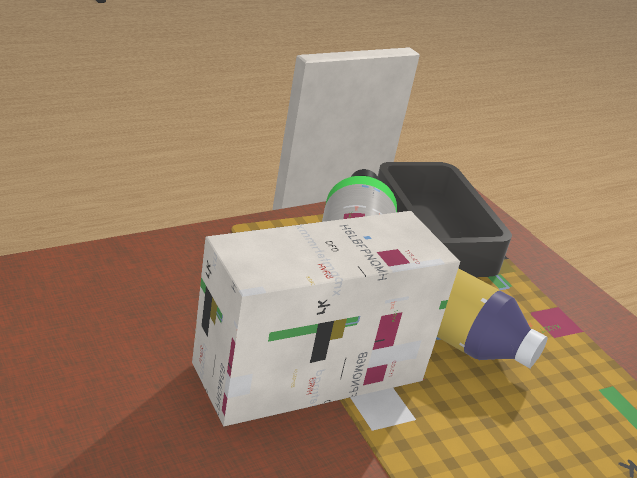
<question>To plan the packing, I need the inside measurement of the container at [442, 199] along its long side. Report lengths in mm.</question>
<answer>135 millimeters</answer>
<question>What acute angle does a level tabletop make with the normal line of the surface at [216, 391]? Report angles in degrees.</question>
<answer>0°</answer>
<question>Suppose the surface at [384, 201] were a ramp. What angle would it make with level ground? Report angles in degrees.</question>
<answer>33°</answer>
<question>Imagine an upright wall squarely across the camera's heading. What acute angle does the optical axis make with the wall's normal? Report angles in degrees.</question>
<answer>33°</answer>
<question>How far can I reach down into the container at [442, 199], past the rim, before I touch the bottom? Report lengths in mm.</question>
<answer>33 millimeters</answer>
